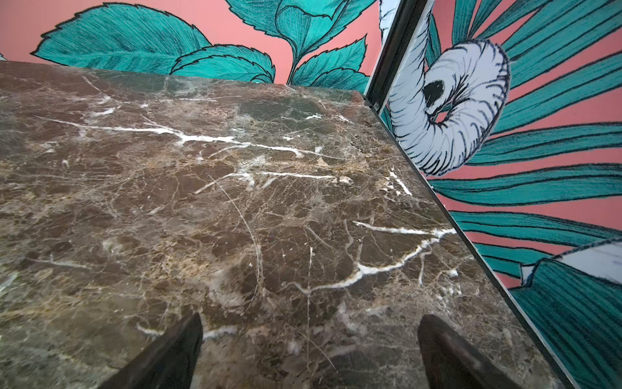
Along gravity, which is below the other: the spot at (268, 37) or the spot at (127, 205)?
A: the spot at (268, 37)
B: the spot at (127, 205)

B

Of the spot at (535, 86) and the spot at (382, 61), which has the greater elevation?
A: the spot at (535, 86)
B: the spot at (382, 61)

A

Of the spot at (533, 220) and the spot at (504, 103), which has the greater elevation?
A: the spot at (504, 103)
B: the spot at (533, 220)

A

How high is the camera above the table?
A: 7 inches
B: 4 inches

A

